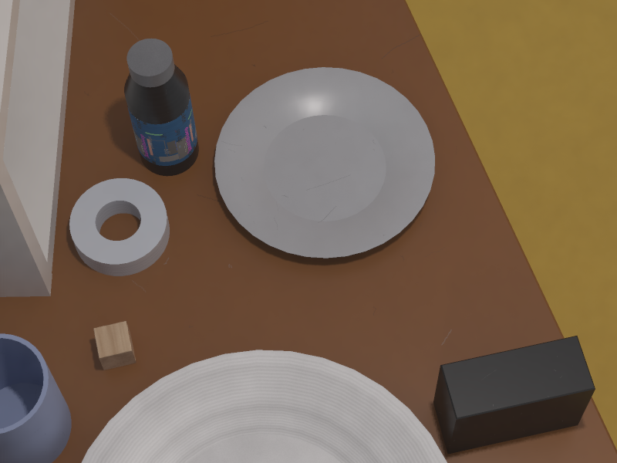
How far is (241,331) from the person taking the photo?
3.018 ft

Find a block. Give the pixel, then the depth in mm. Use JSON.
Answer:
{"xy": [114, 345], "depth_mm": 893}

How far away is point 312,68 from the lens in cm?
99.9

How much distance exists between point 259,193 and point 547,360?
24.7 cm

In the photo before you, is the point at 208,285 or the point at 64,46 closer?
the point at 208,285

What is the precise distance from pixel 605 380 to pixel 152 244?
2.951 feet

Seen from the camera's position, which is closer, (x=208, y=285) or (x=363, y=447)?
(x=363, y=447)

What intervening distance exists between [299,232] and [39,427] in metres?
0.229

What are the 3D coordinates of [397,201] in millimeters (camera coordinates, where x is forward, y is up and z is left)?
(952, 22, -63)

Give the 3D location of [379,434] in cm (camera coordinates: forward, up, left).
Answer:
(87.2, -13.2, -4.6)

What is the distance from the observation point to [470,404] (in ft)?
2.692

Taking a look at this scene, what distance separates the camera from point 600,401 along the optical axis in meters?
1.659

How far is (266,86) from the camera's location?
993 millimetres

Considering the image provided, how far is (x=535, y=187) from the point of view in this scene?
1.799m

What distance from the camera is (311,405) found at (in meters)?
0.883

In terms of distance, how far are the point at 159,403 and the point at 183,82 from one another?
0.216 m

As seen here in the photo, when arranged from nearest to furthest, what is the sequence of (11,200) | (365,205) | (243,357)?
(11,200)
(243,357)
(365,205)

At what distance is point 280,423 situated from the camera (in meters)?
0.883
